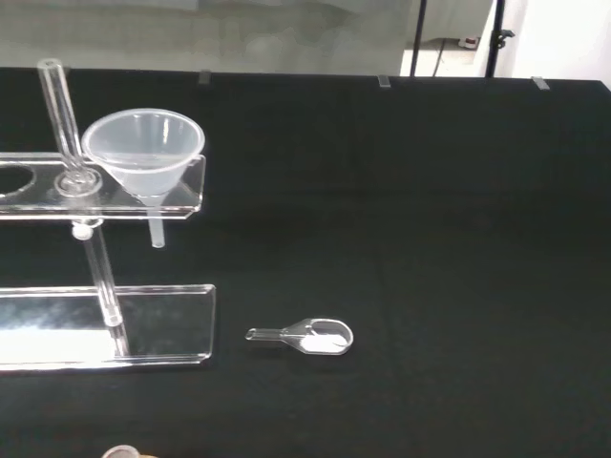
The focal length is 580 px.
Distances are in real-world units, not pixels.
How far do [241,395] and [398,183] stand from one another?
1.275 feet

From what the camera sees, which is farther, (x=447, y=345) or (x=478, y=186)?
(x=478, y=186)

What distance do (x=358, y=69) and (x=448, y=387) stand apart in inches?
37.20

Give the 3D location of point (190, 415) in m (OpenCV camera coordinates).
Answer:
(-0.106, 0.168, 0.528)

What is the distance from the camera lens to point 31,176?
1.627 ft

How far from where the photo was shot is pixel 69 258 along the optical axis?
0.665m

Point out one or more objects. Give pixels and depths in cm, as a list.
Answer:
- funnel (144, 154): 48.6 cm
- base plate (167, 324): 60.0 cm

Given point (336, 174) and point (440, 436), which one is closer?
point (440, 436)

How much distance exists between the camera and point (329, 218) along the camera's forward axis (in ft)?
2.438

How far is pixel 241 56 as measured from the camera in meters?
1.314

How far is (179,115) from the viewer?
47.5 cm

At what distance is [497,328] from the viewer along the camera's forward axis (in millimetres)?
626

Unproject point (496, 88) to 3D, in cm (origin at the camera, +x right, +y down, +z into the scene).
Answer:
(33.0, -24.9, 102.9)

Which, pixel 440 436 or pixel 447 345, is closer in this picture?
pixel 440 436

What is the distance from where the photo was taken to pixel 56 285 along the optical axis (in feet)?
2.076

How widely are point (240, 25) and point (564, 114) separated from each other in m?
0.692

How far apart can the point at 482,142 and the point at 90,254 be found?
61.4 cm

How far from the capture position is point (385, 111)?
950mm
